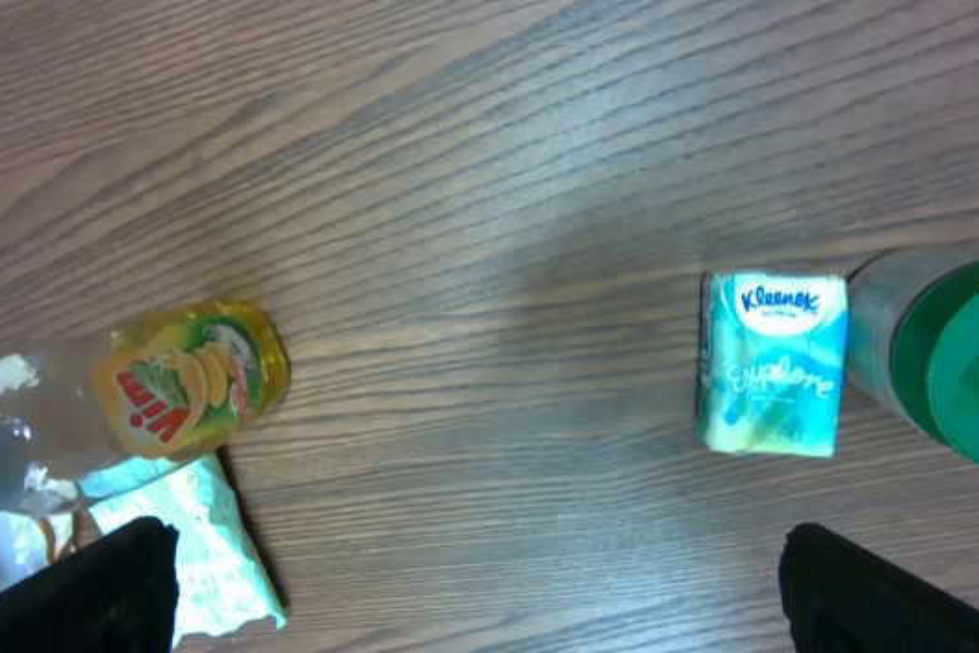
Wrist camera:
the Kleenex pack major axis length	2.9 inches
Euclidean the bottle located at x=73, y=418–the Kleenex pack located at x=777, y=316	10.0 inches
